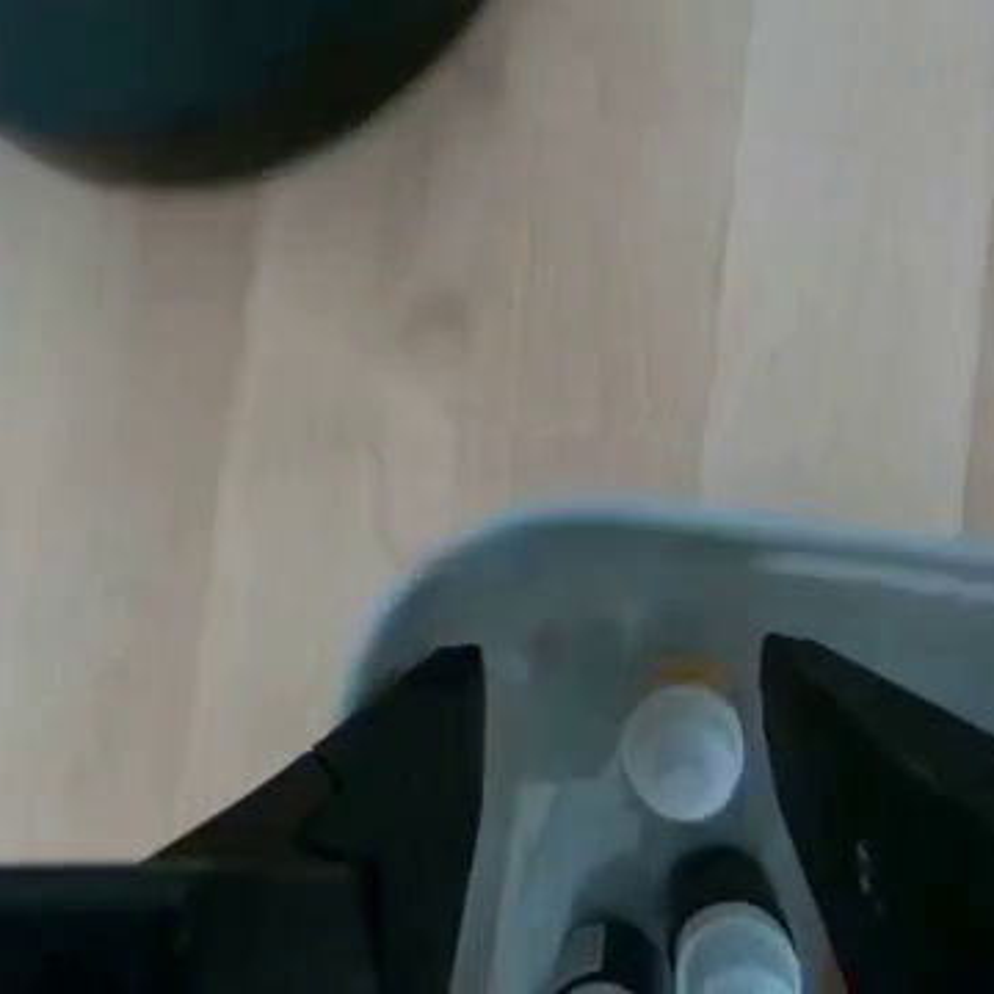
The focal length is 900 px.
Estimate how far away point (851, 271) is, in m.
0.16
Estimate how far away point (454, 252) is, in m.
0.17
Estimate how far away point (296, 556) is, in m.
0.17
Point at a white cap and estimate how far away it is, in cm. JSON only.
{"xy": [733, 948], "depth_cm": 12.3}
